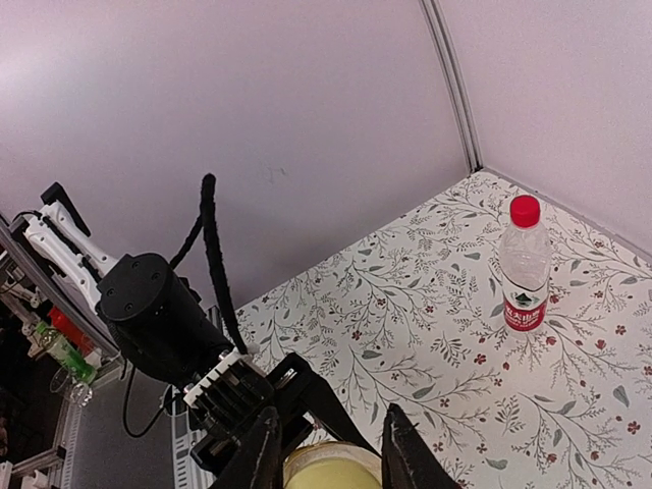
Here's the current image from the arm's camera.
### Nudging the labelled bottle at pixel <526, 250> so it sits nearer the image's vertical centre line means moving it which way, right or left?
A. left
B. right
A

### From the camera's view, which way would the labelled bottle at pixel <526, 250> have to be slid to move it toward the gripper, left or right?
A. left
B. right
A

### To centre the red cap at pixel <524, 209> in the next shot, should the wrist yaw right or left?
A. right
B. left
A

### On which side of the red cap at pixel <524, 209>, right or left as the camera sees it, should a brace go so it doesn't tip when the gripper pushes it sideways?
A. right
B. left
A

